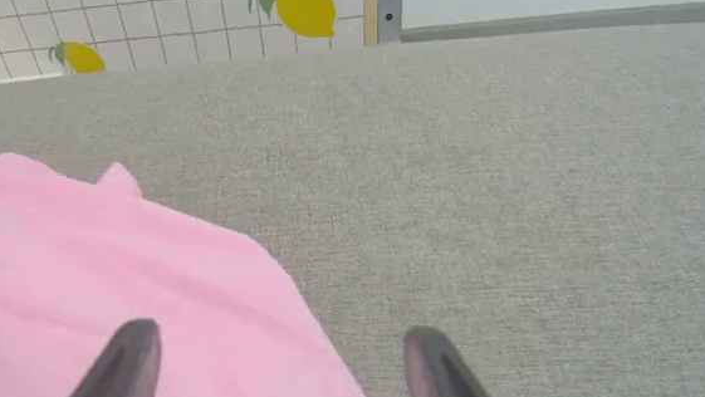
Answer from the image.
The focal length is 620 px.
The camera is separated from the spot at (698, 81) by 35.6cm.
From the viewpoint of this photo, the spot at (275, 228) is 26.2cm away.
Of the two, the spot at (499, 158) and the spot at (97, 104), the farther is the spot at (97, 104).
The distance between the lens and the spot at (631, 269) is 24.5cm.
The camera is separated from the spot at (375, 271) by 24.2cm.
Along the camera's viewing axis, the spot at (534, 145) is 30.9cm out.
distance from the spot at (631, 269) to the spot at (275, 228) is roughly 13.7cm
